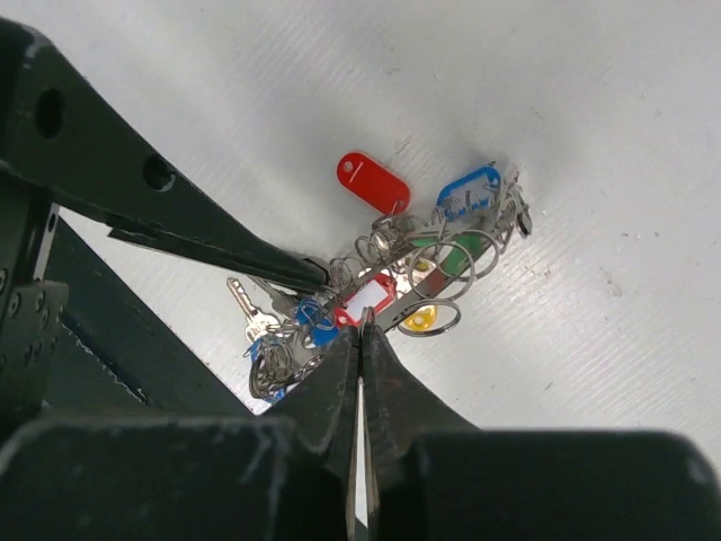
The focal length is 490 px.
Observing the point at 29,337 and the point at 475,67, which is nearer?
the point at 29,337

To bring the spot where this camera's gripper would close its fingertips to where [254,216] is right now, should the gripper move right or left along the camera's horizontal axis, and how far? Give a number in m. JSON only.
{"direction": "left", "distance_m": 0.069}

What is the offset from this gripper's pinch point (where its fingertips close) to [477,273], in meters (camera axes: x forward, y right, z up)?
(0.142, 0.070, 0.017)

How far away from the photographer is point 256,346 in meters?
0.325

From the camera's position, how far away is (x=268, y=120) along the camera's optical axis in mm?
297

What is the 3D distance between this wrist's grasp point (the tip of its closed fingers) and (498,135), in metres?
0.176

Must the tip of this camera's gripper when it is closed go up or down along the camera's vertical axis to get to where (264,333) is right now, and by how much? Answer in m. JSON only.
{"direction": "down", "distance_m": 0.023}

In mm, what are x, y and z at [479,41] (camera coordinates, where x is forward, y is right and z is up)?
(266, 65, 126)

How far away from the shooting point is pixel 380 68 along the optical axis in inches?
10.98

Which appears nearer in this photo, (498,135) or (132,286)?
(498,135)

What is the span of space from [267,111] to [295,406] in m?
0.248

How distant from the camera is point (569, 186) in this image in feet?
0.896

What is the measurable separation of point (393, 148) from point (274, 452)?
0.883ft

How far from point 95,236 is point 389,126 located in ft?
0.704

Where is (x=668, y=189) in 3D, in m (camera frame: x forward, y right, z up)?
(0.263, 0.169, 0.044)

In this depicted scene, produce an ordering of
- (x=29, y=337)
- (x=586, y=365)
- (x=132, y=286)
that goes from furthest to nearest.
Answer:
(x=132, y=286), (x=586, y=365), (x=29, y=337)

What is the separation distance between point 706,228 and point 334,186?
0.211m

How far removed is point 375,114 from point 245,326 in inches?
6.36

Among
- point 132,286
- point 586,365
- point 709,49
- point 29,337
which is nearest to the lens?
point 29,337

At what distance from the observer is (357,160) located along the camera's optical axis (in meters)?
0.290

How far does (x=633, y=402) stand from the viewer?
0.293m

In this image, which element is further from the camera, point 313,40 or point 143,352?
point 143,352

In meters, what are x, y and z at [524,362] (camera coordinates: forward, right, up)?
(0.300, 0.102, -0.057)

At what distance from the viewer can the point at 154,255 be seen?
1.083 feet

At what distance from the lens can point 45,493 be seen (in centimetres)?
3.0

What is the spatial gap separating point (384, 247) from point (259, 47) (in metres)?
0.140

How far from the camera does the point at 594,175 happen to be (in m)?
0.269
